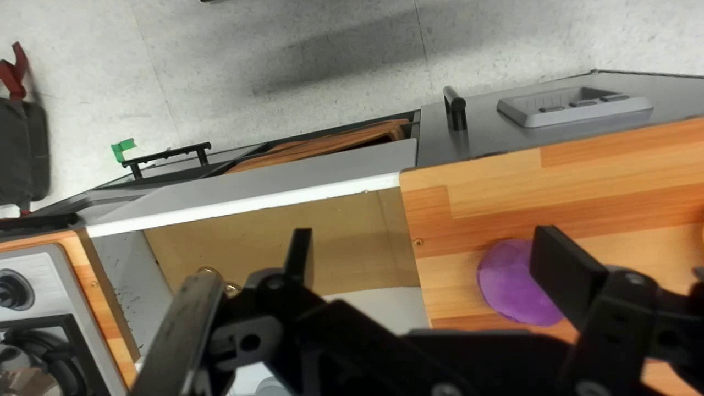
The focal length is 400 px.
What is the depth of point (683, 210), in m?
0.305
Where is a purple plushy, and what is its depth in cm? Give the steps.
Position in the image: (512, 292)
Opposite edges: (496, 244), (530, 324)
Size in pixels = √((530 - 496)² + (324 - 244)²) = 87 px
Actual size ≈ 6.7 cm
Distance = focal length × actual size / size in pixels = 400 × 6.7 / 87 = 30.8 cm
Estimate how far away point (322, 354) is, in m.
0.091
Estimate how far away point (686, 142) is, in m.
0.292
